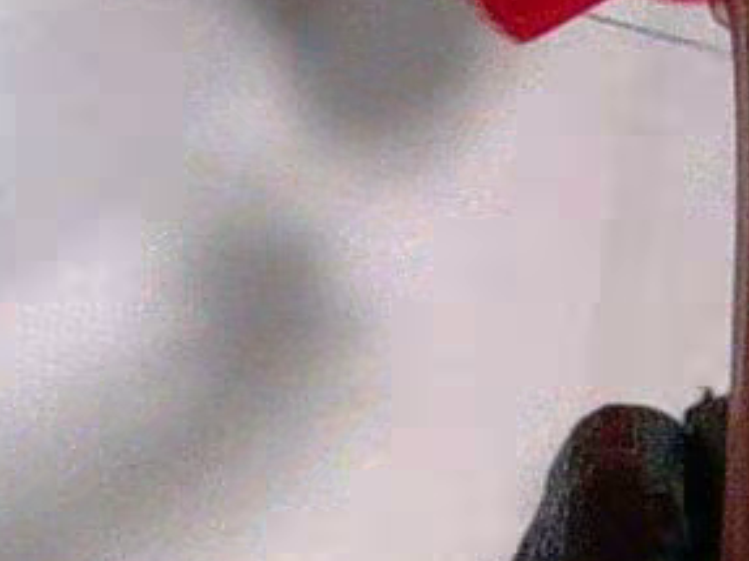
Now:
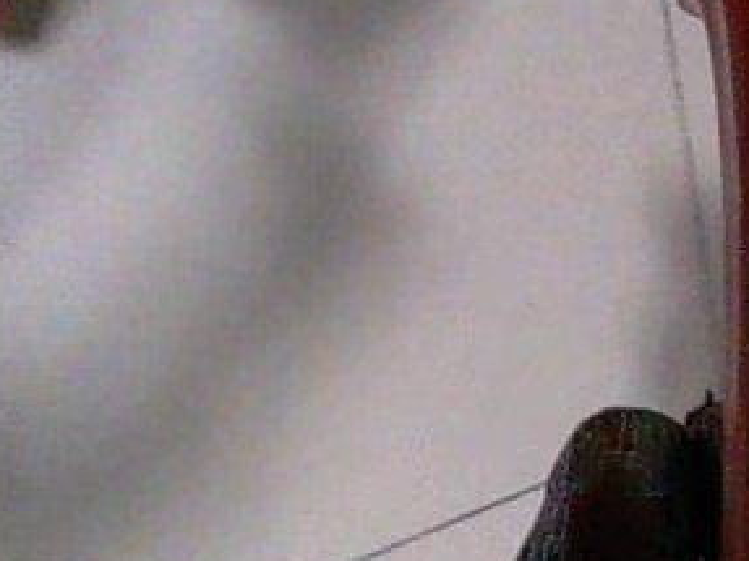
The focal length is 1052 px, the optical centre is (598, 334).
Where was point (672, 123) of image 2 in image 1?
hidden
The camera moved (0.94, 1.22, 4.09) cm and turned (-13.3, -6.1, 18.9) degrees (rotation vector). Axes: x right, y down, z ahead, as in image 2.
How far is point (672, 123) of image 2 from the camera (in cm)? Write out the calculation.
Same point in image 1: hidden, so can't triangulate
Depth: about 77.7 cm
